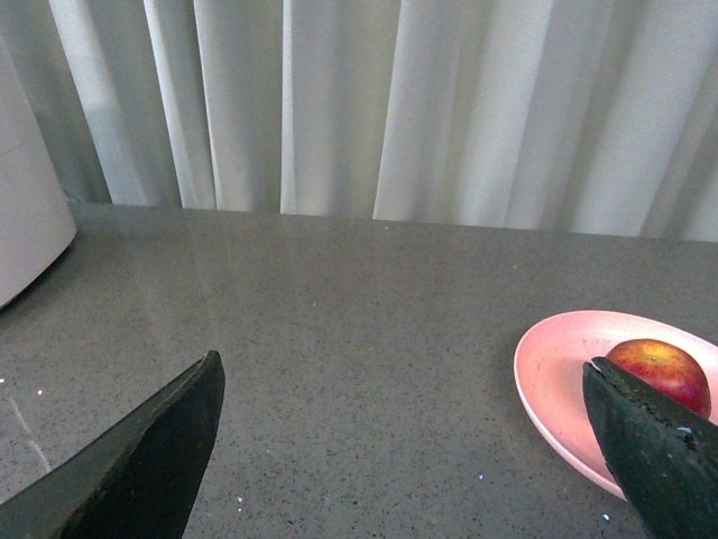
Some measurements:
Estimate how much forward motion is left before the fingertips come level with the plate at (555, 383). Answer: About 23.5 centimetres.
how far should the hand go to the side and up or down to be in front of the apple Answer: Right 22.6 centimetres, then down 16.6 centimetres.
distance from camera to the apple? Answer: About 34.2 centimetres.
